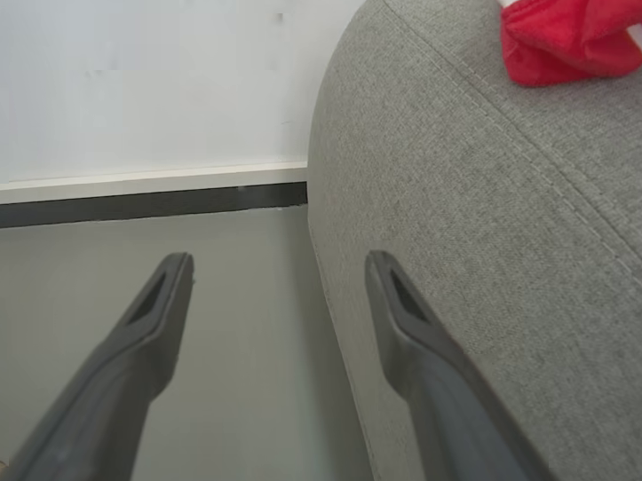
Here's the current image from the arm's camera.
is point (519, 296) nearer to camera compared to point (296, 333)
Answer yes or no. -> Yes
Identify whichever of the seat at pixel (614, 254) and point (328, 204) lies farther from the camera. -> Point (328, 204)
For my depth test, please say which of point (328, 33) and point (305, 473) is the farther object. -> Point (328, 33)
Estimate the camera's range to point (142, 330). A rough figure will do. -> Roughly 8 cm
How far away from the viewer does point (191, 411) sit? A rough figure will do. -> Roughly 40 cm
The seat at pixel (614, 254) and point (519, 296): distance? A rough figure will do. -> Roughly 3 cm
